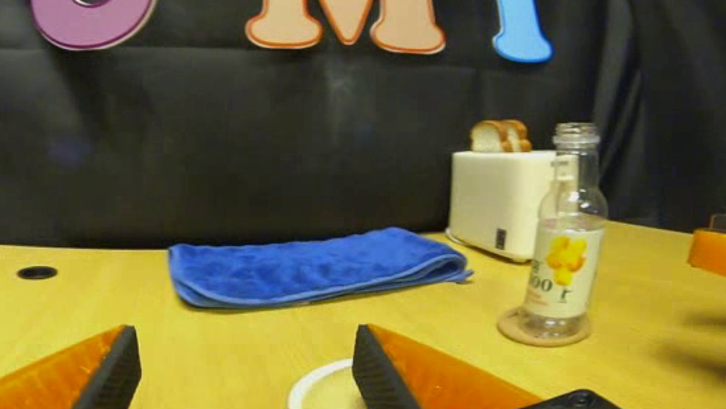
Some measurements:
Operator: Please compare the surface at (353, 205) and the surface at (117, 287) and say which is nearer to the camera. Tell me briefly.
Robot: the surface at (117, 287)
Operator: Give me the depth of the surface at (283, 264). In m, please. Tell me briefly.
Robot: 0.469 m, roughly.
Operator: how far is it the surface at (425, 97) to the surface at (353, 205)
In m, please. Tell me briefly.
Robot: roughly 0.224 m
Operator: does the camera sit more than 0.2 m from the surface at (232, 326)
(yes/no)
Robot: yes
Operator: Checking: how far is the surface at (161, 360) from my camera right now (m)? Tell me briefly.
Robot: 0.271 m, roughly.
Operator: What distance is the surface at (425, 97) from the camera at (m)? Answer in a sentence.
Robot: Its depth is about 0.652 m.
Operator: distance between the surface at (232, 326) and the surface at (161, 360) (m)? Tell me briefly.
Robot: Close to 0.086 m.
